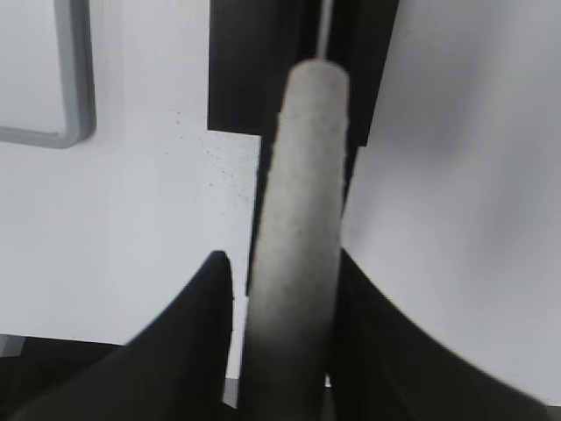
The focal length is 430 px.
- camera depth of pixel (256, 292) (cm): 8.1
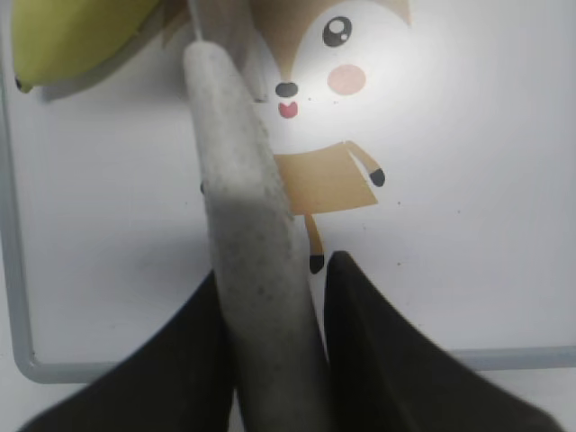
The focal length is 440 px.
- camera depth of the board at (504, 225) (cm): 16.0
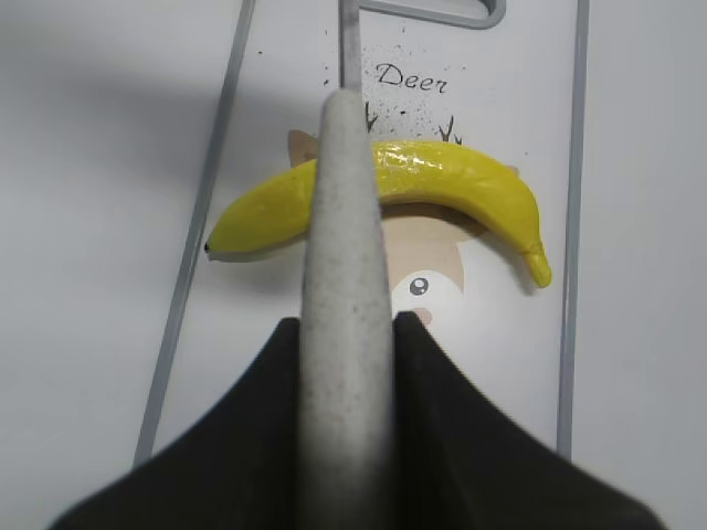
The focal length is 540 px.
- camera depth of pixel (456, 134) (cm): 33.5
